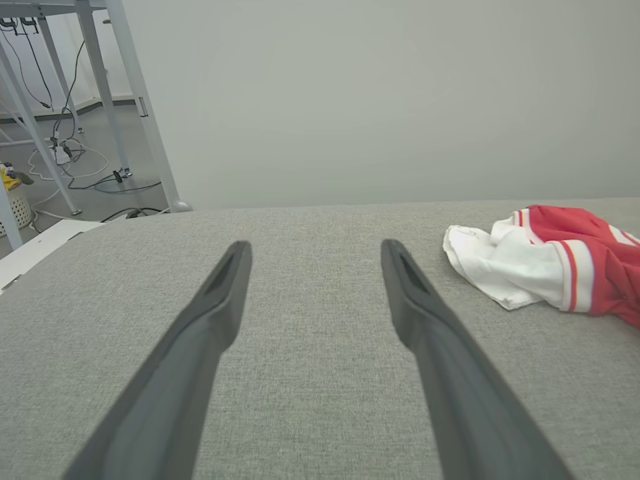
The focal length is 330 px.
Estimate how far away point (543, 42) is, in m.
0.465
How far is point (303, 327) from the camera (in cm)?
23.3
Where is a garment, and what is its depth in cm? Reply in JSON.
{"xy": [557, 257], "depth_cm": 22.8}
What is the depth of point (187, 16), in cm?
49.4
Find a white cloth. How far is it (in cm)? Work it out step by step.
Pixel: (512, 269)
Edges: (449, 226), (562, 297)
Span in the image = √((562 - 449)² + (297 - 226)²) = 133 px
True span ≈ 10.2 cm
Distance from the camera = focal length × true span / span in the image = 330 × 10.2 / 133 = 25.3 cm
